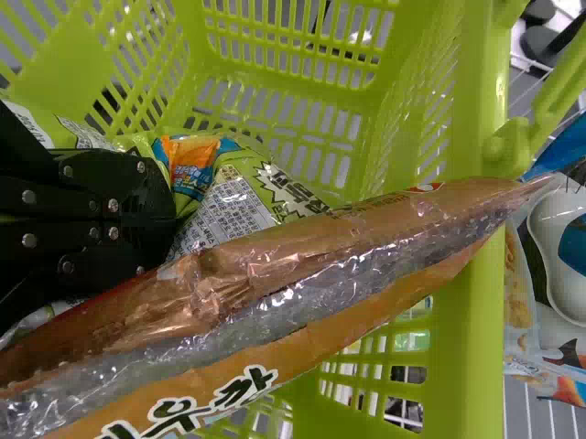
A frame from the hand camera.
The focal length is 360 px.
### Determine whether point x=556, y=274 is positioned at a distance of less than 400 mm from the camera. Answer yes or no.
yes

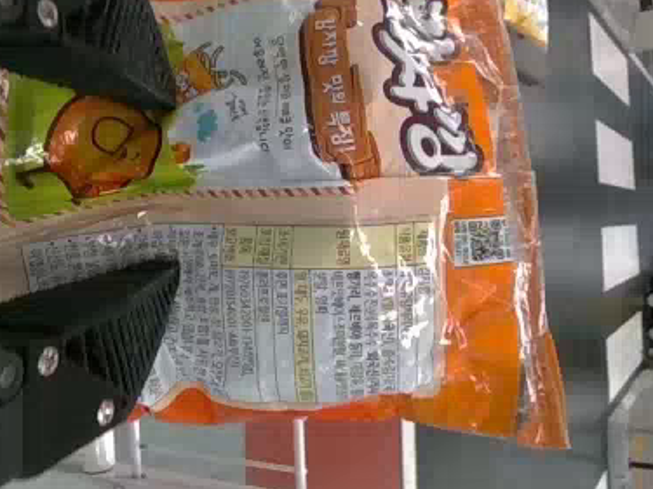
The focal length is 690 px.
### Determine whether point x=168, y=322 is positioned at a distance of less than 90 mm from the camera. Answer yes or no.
no

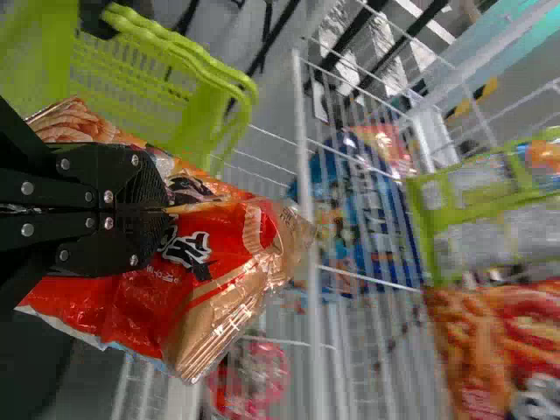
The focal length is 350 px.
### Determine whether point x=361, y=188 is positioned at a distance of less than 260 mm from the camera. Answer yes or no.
no

